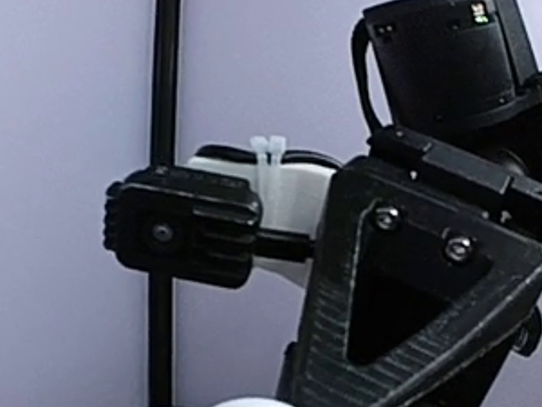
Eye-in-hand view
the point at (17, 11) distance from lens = 0.733m
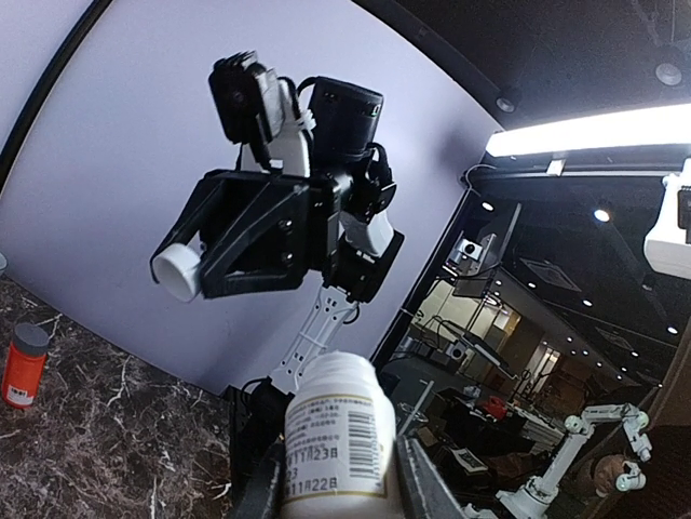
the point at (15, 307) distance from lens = 0.513m
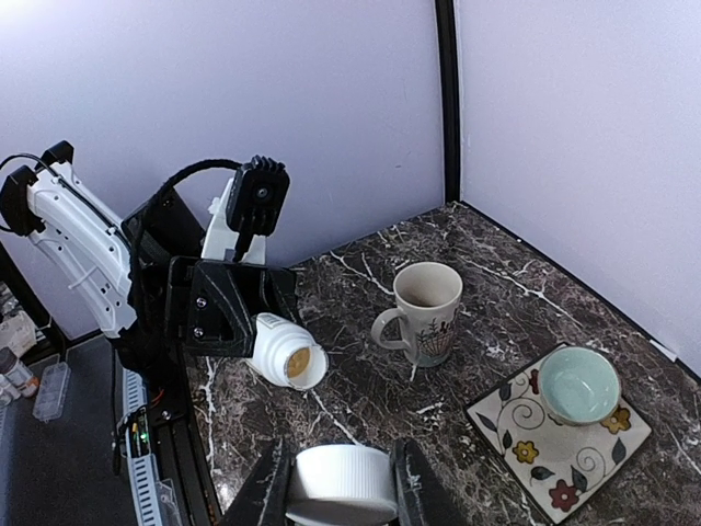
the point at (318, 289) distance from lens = 0.716m
